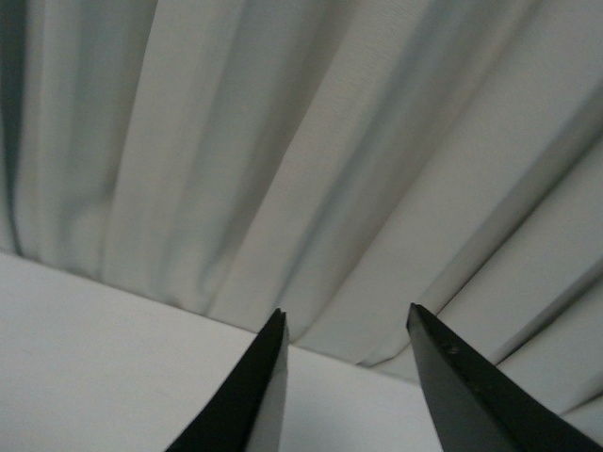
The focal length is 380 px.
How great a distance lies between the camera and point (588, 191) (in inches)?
12.96

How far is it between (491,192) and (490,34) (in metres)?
0.126

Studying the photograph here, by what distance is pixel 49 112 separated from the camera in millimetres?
333

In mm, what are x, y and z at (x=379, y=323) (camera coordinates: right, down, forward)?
(94, 113, 453)

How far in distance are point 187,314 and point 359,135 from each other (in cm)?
34.8

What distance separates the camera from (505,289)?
39.8 cm

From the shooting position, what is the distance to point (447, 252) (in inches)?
14.55

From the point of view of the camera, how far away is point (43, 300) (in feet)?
1.439

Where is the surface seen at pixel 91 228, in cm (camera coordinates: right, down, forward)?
(-25.0, -0.3, 44.3)

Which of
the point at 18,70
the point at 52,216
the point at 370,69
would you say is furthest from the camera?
the point at 52,216

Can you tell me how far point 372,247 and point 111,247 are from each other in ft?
0.997

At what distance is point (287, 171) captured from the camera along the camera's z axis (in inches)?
13.30

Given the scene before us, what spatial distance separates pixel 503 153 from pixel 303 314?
0.301 metres

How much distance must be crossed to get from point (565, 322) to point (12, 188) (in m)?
0.660

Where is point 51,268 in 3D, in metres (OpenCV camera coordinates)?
(-0.319, 0.049, 0.474)

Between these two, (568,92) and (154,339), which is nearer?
(568,92)

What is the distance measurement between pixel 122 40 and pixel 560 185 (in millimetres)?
402

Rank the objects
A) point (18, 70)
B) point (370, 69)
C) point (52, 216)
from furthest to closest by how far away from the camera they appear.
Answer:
point (52, 216)
point (18, 70)
point (370, 69)

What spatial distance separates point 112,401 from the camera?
38.8 cm

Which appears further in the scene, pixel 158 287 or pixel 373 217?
pixel 158 287

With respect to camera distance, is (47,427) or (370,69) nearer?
(370,69)

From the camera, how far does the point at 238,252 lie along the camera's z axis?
41.3 cm

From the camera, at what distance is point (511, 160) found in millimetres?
313
